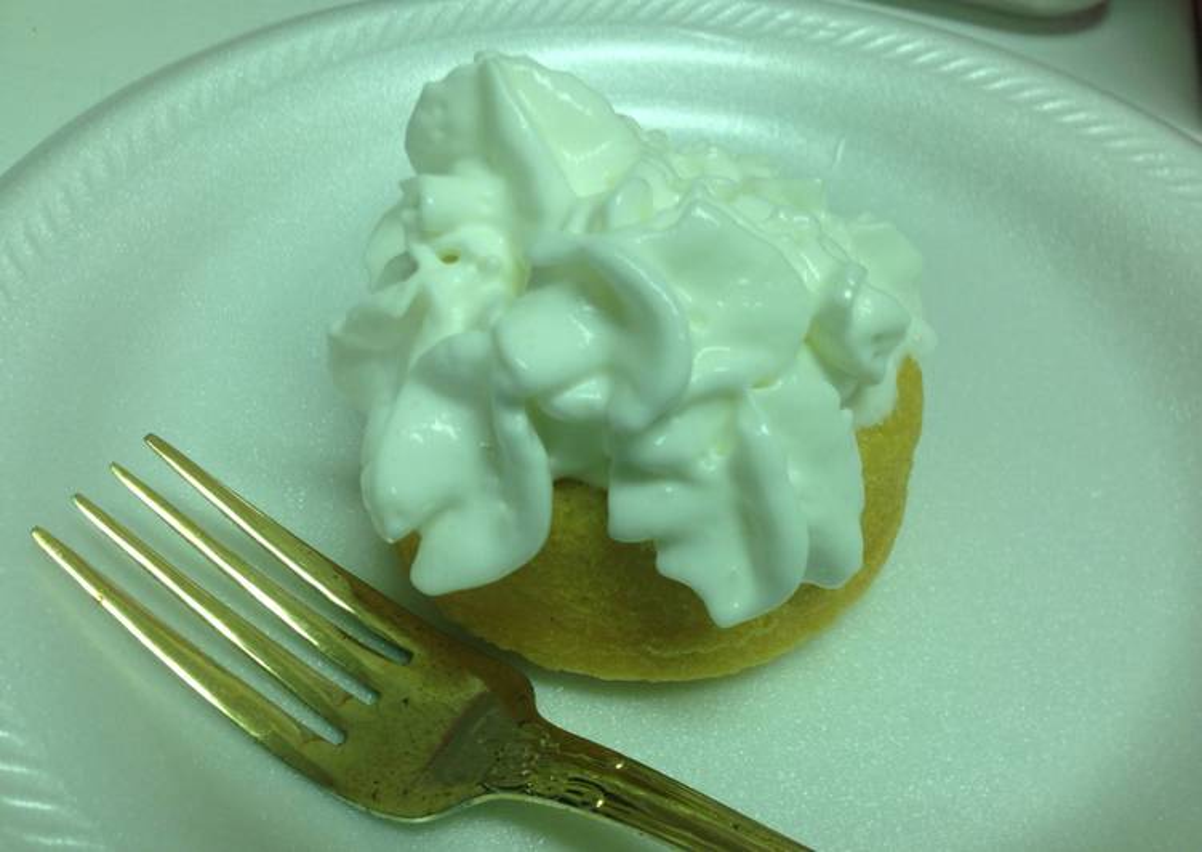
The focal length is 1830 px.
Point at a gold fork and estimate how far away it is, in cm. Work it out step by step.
Pixel: (416, 699)
Edge pixels: (32, 532), (801, 846)
Size in pixels = sqrt((801 - 32)^2 + (846 - 532)^2) = 831 px
Physical size: about 11.2 cm
Depth = focal length * physical size / size in pixels = 1830 * 11.2 / 831 = 24.7 cm
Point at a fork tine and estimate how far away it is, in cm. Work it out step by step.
Pixel: (192, 665)
Edge pixels: (32, 530), (330, 780)
Size in pixels = sqrt((330 - 32)^2 + (780 - 530)^2) = 389 px
Physical size: about 5.2 cm
Depth = focal length * physical size / size in pixels = 1830 * 5.2 / 389 = 24.5 cm
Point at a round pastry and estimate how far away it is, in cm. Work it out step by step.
Pixel: (625, 381)
Edge pixels: (408, 127), (831, 617)
Size in pixels = sqrt((831 - 408)^2 + (617 - 127)^2) = 647 px
Physical size: about 8.5 cm
Depth = focal length * physical size / size in pixels = 1830 * 8.5 / 647 = 24.0 cm
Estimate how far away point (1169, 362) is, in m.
0.301
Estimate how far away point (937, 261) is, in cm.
32.3
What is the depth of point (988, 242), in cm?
32.5
